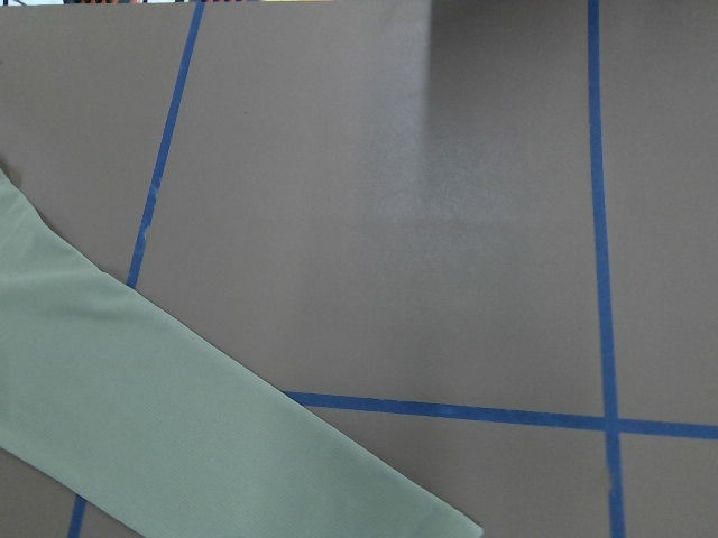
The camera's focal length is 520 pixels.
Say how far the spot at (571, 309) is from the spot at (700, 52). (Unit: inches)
Approximately 11.0 inches.
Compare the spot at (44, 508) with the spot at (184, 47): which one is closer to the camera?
The spot at (44, 508).
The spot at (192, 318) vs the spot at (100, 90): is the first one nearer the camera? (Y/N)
Y.
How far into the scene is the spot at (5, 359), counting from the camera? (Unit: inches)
Approximately 17.8 inches.
